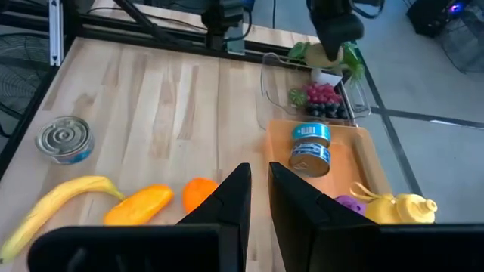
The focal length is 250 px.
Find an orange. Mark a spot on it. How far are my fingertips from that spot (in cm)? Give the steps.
Where the fingertips would meet: at (264, 176), depth ≈ 10.9 cm
Orange: at (200, 187), depth ≈ 43.5 cm
Forward = object depth - fingertip depth = 43.5 - 10.9 = 32.6 cm
Right of the fingertips ≈ -8.0 cm
Down from the fingertips ≈ 7.6 cm
Total distance = √(forward² + right² + down²) = √(32.6² + (-8.0)² + 7.6²) = 34.4 cm
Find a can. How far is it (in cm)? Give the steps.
Location: (64, 140)
Opposite edges: (53, 121), (78, 161)
Apparent size = √((78 - 53)² + (161 - 121)²) = 47 px
Physical size ≈ 8.7 cm
Depth = focal length · physical size / apparent size = 250 · 8.7 / 47 = 46.3 cm
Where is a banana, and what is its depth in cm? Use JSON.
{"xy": [89, 183], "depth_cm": 42.0}
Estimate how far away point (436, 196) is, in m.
1.693
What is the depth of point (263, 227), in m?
0.477
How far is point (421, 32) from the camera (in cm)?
298.1
